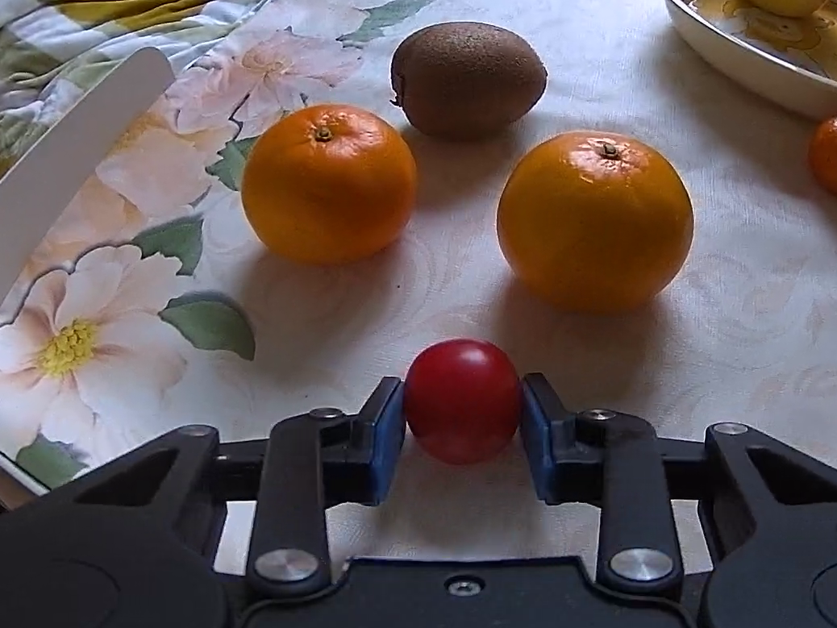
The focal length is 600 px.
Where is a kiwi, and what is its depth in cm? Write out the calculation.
Location: (466, 80)
Opposite edges: (390, 81), (547, 81)
Size in pixels = 547 - 390 = 157 px
Physical size ≈ 6.3 cm
Distance from the camera = focal length × physical size / size in pixels = 600 × 6.3 / 157 = 24.1 cm
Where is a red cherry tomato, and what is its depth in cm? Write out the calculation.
Location: (462, 401)
Opposite edges: (462, 338), (462, 465)
Size in pixels = 465 - 338 = 127 px
Physical size ≈ 3.1 cm
Distance from the camera = focal length × physical size / size in pixels = 600 × 3.1 / 127 = 14.6 cm
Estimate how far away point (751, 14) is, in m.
0.309
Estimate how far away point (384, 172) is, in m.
0.183
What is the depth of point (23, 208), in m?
0.200
